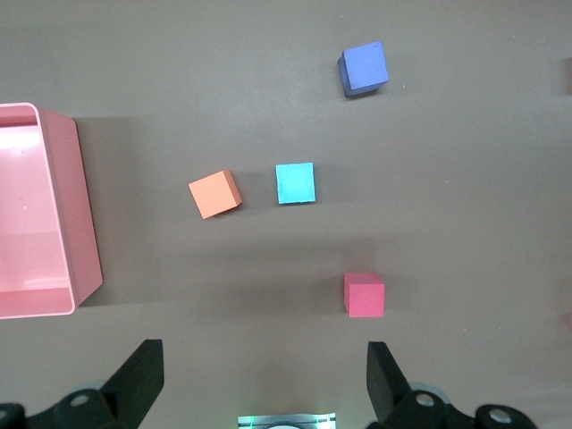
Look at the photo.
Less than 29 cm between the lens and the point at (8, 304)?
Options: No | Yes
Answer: No
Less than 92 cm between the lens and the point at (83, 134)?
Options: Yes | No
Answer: Yes
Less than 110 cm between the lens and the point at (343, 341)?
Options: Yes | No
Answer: Yes
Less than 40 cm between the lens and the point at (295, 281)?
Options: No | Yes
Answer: No
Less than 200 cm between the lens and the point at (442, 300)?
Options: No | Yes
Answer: Yes
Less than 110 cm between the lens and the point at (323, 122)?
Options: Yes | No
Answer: Yes
